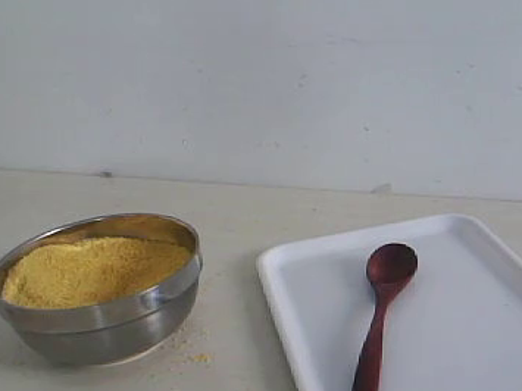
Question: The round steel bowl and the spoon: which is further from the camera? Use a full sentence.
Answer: Between the round steel bowl and the spoon, the more distant from the lens is the spoon.

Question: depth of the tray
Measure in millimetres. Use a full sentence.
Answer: From where the picture was taken, the tray is about 482 mm away.

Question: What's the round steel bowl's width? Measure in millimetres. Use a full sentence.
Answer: The width across the round steel bowl works out to 127 mm.

